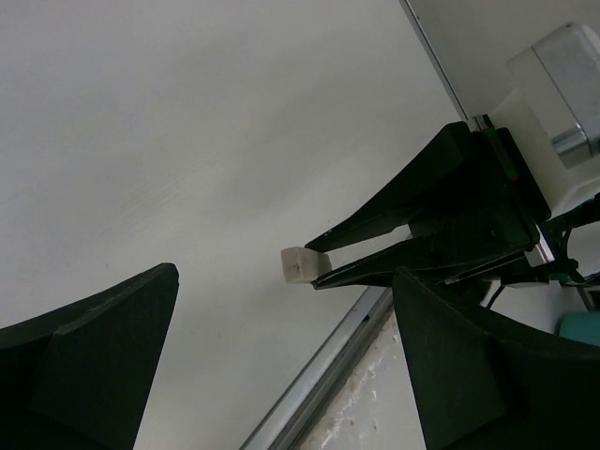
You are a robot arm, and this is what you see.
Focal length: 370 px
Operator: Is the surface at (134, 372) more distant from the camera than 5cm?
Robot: Yes.
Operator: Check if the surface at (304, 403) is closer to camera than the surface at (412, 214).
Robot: No.
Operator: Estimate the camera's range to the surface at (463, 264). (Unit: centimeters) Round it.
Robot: 19cm.
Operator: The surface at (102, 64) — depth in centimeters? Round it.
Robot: I'd say 31cm.
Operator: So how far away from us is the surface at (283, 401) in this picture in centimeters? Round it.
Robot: I'd estimate 35cm.
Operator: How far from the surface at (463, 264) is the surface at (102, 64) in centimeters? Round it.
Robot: Roughly 32cm in a straight line.
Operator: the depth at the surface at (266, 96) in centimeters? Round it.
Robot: About 40cm.
